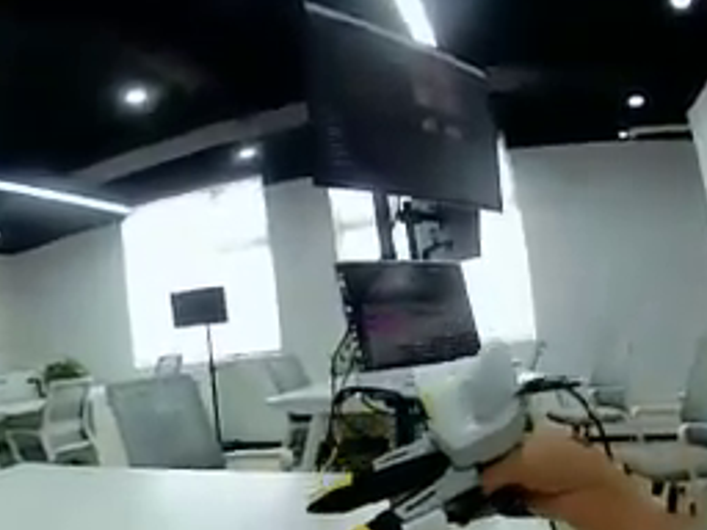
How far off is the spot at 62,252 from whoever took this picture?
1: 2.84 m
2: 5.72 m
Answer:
2
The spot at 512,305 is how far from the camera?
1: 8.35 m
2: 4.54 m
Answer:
2
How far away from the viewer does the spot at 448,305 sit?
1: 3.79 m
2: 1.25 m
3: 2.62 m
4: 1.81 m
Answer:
2
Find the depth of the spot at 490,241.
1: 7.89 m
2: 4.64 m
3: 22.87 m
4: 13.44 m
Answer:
2
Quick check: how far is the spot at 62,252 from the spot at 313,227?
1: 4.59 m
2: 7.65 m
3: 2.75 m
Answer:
3
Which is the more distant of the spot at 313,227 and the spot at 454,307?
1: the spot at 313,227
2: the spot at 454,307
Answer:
1
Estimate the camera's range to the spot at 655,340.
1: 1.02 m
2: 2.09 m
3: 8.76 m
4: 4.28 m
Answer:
4
